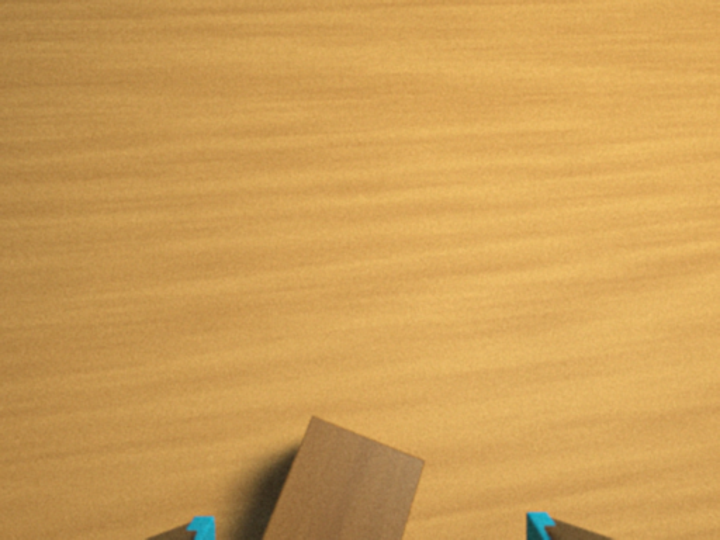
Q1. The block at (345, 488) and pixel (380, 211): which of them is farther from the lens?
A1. Pixel (380, 211)

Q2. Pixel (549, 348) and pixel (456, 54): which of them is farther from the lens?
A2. Pixel (456, 54)

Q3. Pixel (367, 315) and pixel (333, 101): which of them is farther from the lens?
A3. Pixel (333, 101)

